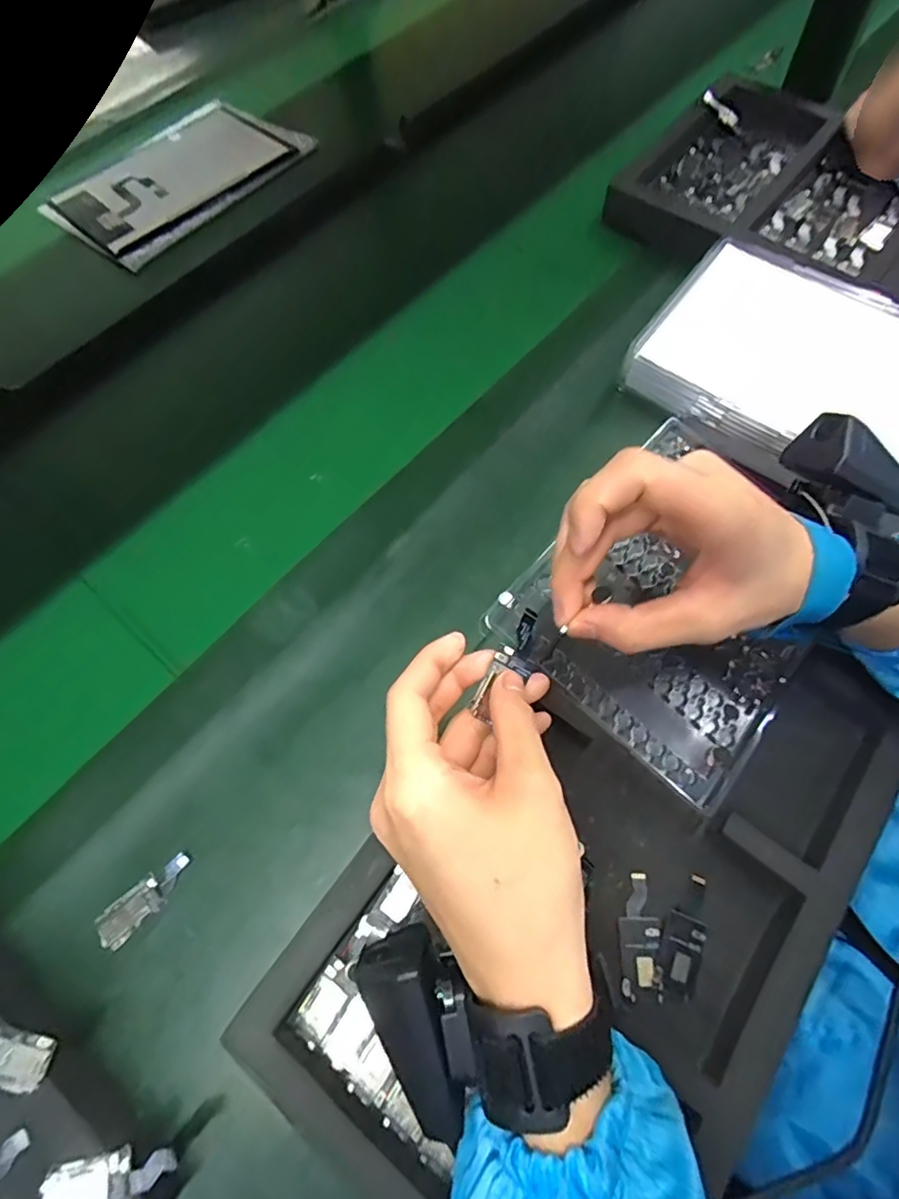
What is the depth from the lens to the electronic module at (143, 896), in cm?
33.1
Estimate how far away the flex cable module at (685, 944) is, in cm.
30.2
